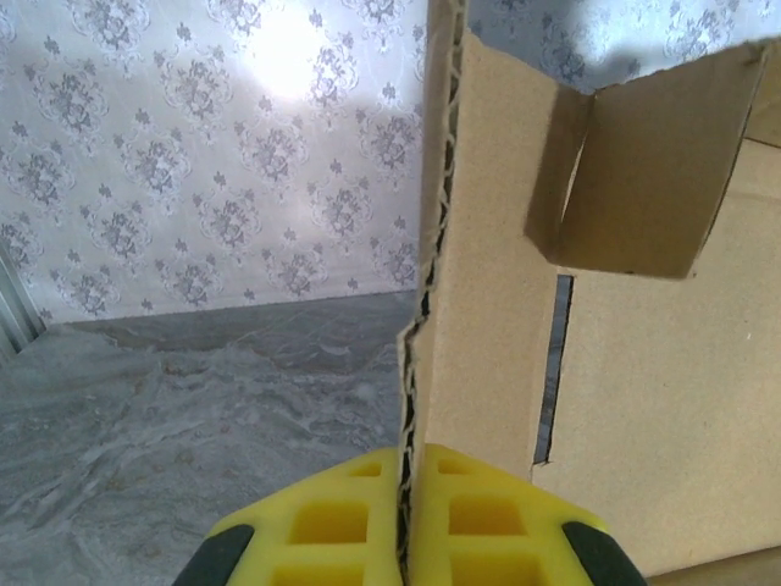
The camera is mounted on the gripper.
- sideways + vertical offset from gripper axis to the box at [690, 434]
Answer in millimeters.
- You'd move 94 millimeters to the right and 37 millimeters down.
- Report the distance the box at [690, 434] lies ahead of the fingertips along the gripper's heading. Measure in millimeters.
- Approx. 53 millimeters.
